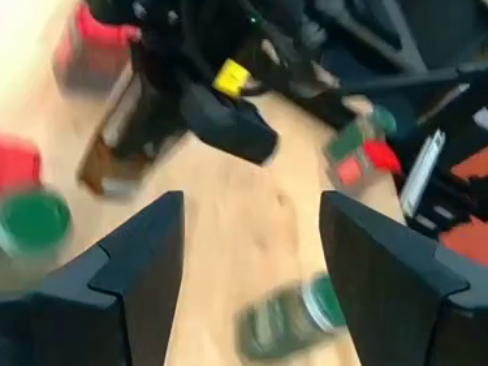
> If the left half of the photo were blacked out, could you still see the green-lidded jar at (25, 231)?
no
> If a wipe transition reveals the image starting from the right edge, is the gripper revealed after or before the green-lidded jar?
before
